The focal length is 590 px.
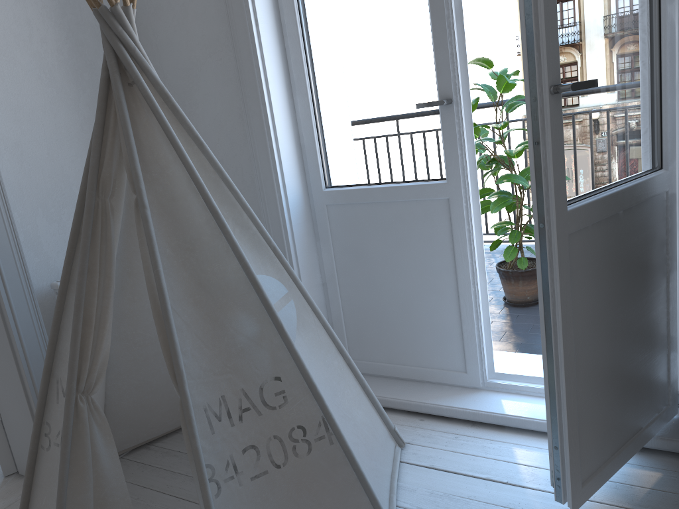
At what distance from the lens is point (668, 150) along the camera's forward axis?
158 cm

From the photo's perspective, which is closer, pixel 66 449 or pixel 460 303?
pixel 66 449

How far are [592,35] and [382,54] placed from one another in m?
0.82

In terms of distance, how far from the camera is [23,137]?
6.45 ft

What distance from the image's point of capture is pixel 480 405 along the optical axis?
80.1 inches

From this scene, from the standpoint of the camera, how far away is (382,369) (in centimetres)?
234

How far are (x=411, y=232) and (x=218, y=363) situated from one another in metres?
0.93

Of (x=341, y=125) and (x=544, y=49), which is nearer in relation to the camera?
(x=544, y=49)

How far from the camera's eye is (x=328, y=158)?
2209mm

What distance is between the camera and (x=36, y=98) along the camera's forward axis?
2003 millimetres

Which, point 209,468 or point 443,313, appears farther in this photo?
point 443,313

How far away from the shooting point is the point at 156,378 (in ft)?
6.78

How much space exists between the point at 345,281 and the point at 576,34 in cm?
129

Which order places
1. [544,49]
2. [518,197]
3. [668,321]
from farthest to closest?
[518,197]
[668,321]
[544,49]

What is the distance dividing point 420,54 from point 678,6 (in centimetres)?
75

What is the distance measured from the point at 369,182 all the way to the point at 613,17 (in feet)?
3.24

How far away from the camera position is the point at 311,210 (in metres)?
2.31

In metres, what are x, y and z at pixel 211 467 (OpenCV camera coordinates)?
(-0.29, 0.48, 1.36)

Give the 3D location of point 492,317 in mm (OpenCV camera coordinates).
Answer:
(749, 283, 2881)

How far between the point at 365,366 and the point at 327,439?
0.88 m

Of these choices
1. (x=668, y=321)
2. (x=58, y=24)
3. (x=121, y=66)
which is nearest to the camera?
(x=121, y=66)

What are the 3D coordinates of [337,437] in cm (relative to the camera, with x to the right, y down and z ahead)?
(0, 45, 150)

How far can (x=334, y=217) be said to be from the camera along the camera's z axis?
226 cm
